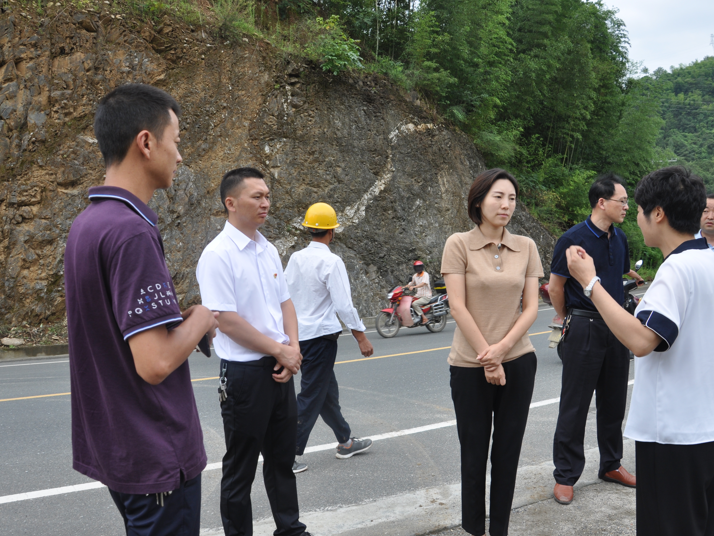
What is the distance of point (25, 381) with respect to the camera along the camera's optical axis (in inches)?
336

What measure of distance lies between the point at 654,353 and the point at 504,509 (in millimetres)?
1296

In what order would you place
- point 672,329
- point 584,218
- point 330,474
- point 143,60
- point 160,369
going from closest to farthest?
point 160,369, point 672,329, point 330,474, point 143,60, point 584,218

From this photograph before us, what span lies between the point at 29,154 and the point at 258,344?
12798 mm

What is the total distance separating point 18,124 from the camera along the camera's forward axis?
13260 mm

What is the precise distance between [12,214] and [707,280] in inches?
547

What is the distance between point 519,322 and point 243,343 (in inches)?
57.6

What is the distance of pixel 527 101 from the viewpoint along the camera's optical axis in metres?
22.8

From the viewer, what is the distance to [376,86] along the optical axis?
17520mm

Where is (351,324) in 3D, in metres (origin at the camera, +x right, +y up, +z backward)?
(-0.04, -0.46, -4.68)

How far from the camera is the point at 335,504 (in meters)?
3.89

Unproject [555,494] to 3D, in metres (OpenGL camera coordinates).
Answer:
(1.32, -1.50, -3.78)

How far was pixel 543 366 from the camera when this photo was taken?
8250 millimetres

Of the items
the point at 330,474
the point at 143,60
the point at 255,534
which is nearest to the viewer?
the point at 255,534

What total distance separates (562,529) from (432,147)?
16194 millimetres

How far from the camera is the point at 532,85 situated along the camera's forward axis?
22.1 metres

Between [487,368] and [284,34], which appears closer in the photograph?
[487,368]

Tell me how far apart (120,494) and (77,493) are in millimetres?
2814

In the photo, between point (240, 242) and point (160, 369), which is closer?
point (160, 369)

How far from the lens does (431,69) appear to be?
18.4 meters

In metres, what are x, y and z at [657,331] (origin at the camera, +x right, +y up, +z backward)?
(1.13, -0.24, -2.13)

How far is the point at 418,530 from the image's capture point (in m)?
3.41

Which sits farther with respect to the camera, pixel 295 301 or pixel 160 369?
pixel 295 301
